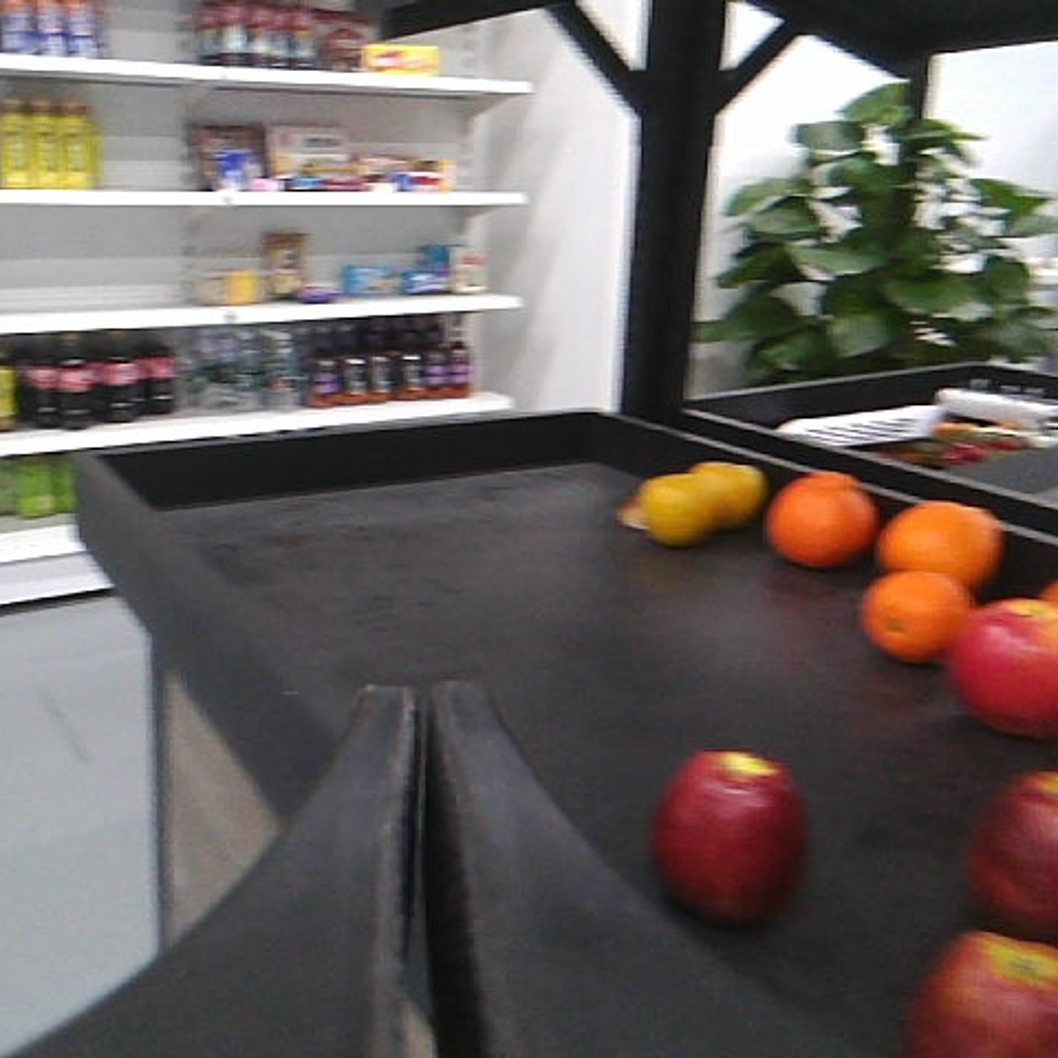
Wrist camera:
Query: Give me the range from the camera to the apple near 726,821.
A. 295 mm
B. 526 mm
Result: B.
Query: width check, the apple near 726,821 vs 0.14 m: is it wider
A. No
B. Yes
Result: A.
